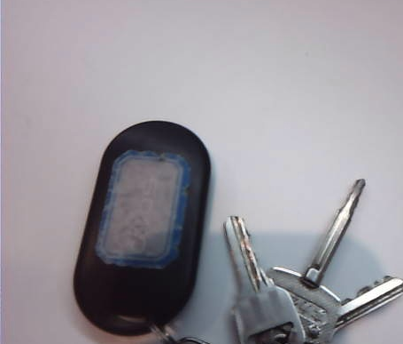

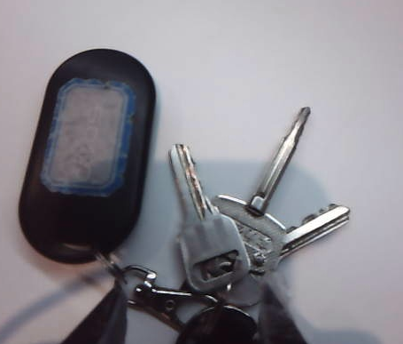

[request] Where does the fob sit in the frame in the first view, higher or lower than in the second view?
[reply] lower
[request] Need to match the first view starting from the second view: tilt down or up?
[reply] up
